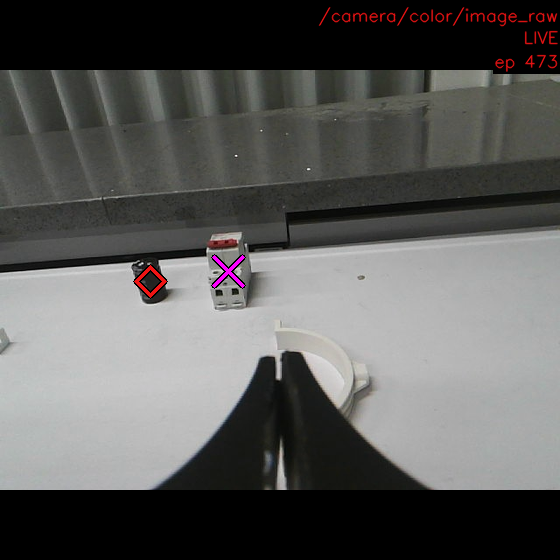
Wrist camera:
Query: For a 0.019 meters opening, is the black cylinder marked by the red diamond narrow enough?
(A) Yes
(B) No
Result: B
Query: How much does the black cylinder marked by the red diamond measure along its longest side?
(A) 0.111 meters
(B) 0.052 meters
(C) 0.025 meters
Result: B
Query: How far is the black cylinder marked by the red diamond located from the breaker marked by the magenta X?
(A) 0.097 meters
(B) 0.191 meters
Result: A
